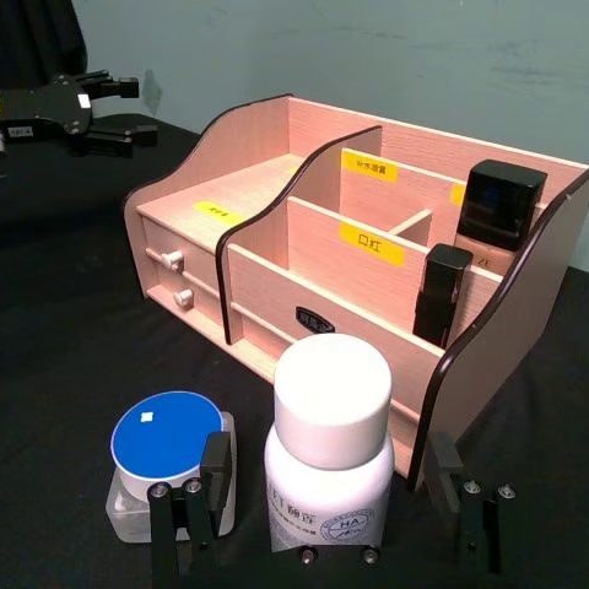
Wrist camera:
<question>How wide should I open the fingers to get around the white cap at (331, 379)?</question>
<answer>Roughly 3.3 centimeters</answer>
